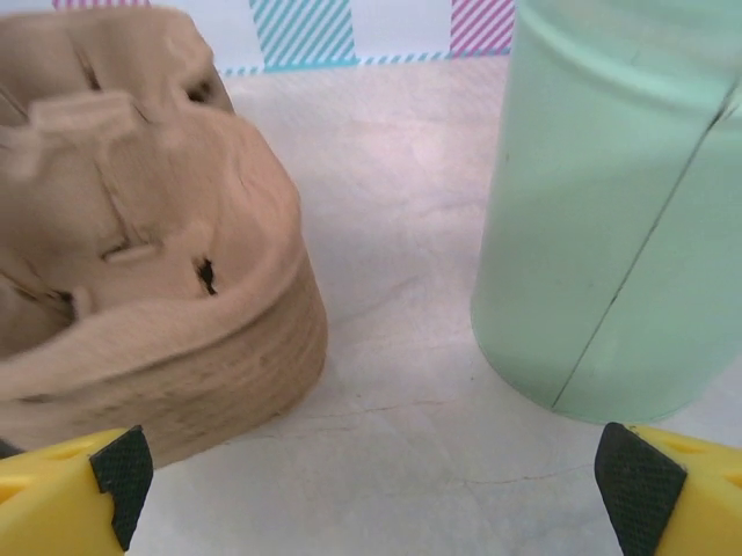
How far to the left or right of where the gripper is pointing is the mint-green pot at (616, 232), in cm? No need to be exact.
From here, 6 cm to the right.

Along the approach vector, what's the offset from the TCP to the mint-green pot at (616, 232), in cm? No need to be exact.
It's 4 cm.

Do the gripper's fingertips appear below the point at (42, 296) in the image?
Yes.

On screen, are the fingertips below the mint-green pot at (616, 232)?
Yes.

